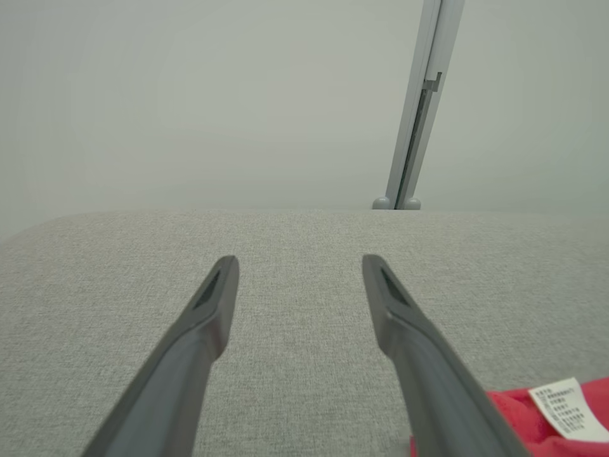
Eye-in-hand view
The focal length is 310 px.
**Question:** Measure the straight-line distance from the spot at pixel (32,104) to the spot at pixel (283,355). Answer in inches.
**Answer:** About 28.8 inches

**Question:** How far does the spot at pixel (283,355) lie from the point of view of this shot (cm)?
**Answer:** About 19.4 centimeters

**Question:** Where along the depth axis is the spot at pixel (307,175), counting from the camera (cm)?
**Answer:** About 70.0 centimeters

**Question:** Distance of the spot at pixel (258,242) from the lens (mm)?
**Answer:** About 314 millimeters

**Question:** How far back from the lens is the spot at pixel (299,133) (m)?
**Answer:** About 0.652 meters

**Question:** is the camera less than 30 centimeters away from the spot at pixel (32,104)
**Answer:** Nope

